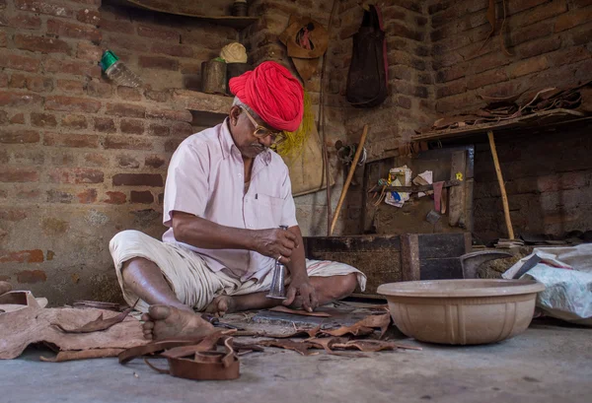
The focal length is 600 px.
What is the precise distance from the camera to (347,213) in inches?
203

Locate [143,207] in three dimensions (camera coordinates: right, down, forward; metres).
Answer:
(-1.03, 0.04, 4.08)

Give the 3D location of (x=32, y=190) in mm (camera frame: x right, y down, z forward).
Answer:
(-1605, -66, 3664)

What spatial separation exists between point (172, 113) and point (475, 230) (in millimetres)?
2485

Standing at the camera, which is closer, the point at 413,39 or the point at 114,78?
the point at 114,78

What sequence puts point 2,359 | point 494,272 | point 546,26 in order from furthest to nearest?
point 546,26, point 494,272, point 2,359

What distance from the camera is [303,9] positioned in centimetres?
496

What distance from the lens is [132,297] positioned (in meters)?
2.90

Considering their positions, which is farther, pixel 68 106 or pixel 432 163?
pixel 432 163

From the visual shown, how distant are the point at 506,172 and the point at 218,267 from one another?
256cm

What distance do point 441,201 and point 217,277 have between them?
2.10m

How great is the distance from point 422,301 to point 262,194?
1.47 meters

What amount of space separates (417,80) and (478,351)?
11.0 ft

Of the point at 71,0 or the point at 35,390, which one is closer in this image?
the point at 35,390

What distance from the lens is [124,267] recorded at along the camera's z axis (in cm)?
276

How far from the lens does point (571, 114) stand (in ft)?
12.4

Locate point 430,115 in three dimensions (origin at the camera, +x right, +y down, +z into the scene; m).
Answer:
(1.13, -0.72, 5.07)

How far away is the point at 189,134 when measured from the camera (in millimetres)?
4293

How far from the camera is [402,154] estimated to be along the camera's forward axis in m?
4.77

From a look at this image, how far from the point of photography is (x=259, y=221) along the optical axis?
330 cm

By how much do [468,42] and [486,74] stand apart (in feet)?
1.10

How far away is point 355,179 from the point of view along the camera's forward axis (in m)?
5.11

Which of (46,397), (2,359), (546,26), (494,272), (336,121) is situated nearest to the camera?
(46,397)
